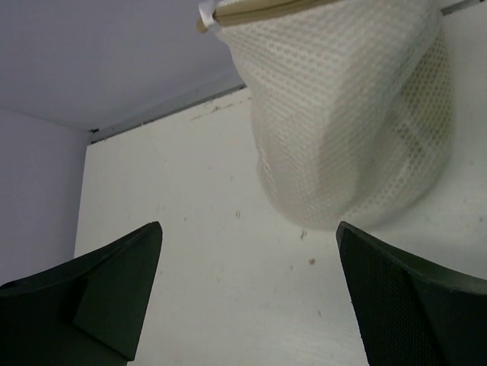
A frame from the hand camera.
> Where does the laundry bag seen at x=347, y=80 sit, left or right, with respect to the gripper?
Right.
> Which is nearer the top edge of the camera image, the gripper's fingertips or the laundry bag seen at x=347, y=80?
The laundry bag seen at x=347, y=80.
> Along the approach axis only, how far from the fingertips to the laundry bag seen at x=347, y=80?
7.1 centimeters.
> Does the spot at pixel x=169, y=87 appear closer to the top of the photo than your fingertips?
Yes.
